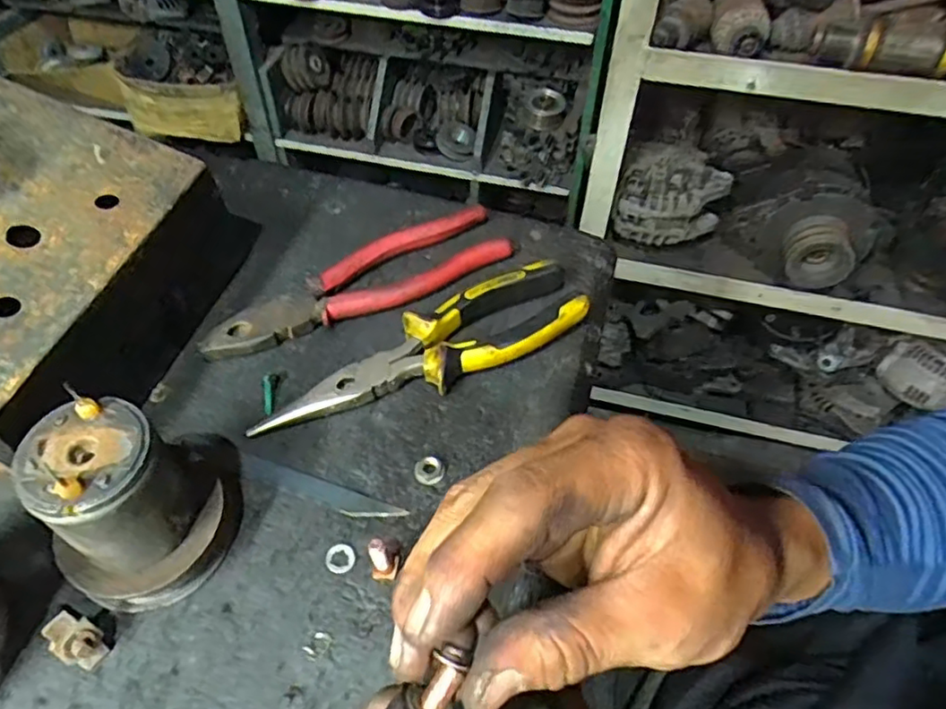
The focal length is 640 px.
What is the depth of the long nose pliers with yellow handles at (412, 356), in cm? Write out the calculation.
Opposite edges: (245, 436), (564, 284)
Physical size across the view ≈ 19.9 cm
Apparent size = √((564 - 245)² + (436 - 284)²) = 353 px
Distance from the camera = focal length × physical size / apparent size = 640 × 19.9 / 353 = 36.1 cm
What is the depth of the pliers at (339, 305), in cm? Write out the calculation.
Opposite edges: (205, 357), (504, 237)
Physical size across the view ≈ 20.1 cm
Apparent size = √((504 - 205)² + (357 - 237)²) = 322 px
Distance from the camera = focal length × physical size / apparent size = 640 × 20.1 / 322 = 40.0 cm
